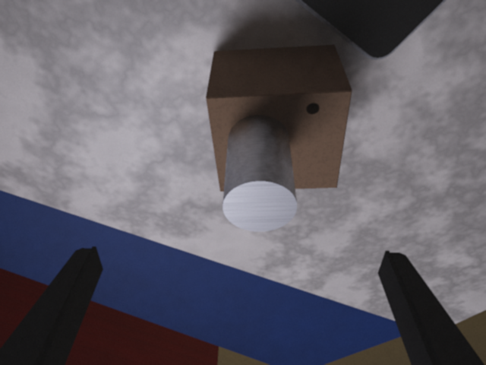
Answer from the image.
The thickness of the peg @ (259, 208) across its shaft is 3.0 centimetres.
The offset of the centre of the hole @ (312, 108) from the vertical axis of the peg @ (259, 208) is 3.0 centimetres.
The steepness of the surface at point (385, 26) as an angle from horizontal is 0 deg.
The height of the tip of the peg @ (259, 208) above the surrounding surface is 4.4 centimetres.
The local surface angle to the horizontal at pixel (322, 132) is 0 deg.
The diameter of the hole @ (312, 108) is 0.6 centimetres.
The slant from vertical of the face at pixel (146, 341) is 0 deg.
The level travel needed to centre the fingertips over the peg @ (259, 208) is 2.3 centimetres.
